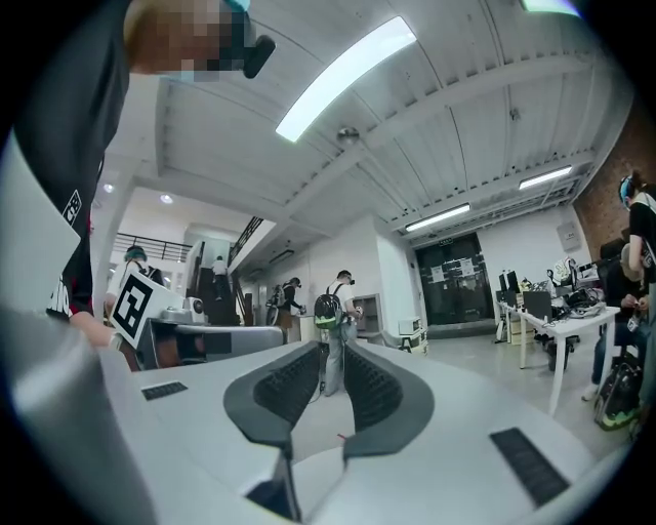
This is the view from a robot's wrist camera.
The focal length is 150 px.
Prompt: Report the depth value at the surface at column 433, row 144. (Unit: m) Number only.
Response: 1.54

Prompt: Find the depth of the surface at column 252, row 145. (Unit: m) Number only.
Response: 1.54

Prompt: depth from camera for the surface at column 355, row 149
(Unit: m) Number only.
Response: 1.63

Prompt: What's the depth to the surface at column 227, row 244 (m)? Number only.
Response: 7.14

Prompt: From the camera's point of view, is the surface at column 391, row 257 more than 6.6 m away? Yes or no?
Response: no

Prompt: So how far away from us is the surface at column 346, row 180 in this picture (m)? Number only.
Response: 2.30

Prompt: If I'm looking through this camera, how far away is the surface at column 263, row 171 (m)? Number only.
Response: 1.99

